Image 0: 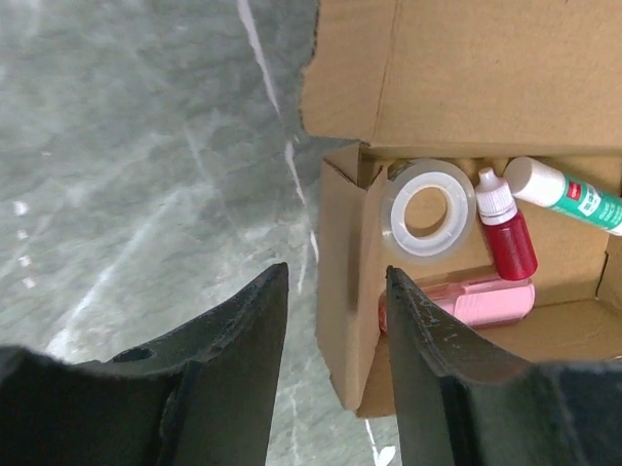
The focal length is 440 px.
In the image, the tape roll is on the right.
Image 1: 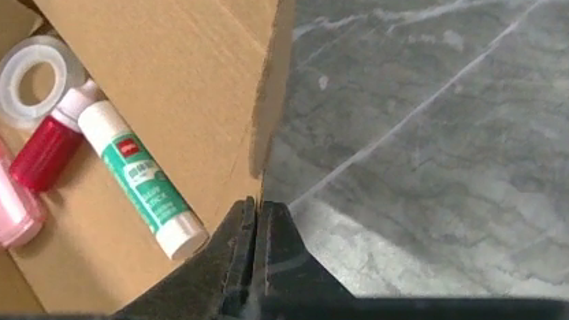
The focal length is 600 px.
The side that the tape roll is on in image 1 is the left.
